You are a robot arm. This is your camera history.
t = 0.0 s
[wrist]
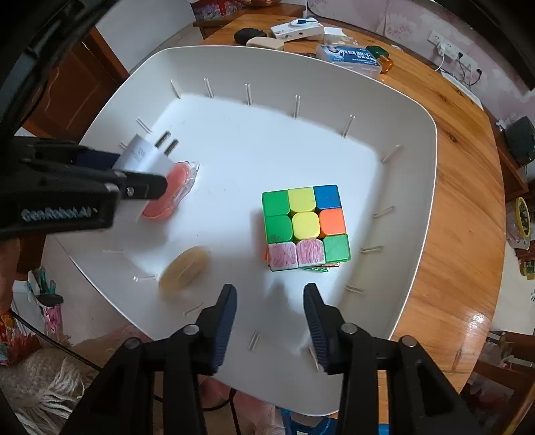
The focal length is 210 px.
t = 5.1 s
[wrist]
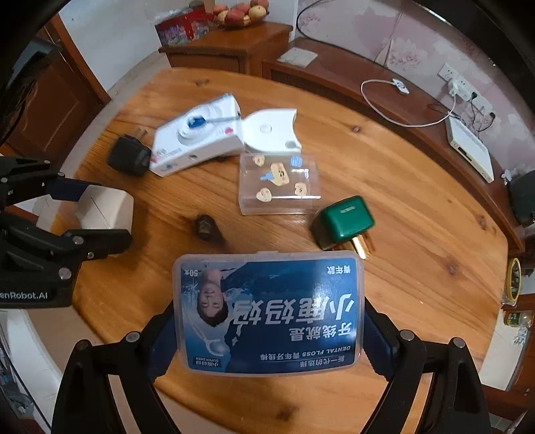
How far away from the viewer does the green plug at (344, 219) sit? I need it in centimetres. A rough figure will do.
13
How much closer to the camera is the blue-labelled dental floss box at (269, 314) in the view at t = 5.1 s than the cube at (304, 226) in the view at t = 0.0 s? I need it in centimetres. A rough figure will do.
5
